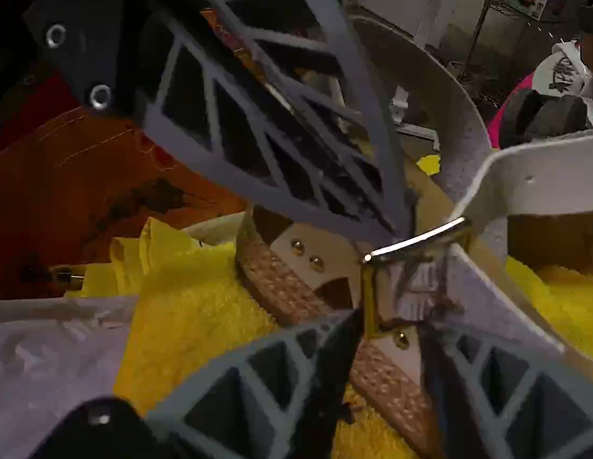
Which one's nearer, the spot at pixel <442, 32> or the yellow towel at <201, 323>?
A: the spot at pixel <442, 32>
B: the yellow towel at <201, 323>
B
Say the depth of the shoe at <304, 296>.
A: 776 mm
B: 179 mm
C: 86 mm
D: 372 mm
B
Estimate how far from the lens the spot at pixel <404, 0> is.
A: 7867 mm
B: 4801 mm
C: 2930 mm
C
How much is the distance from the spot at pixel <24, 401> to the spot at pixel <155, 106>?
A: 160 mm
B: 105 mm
B
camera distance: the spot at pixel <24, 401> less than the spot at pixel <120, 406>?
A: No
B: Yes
A
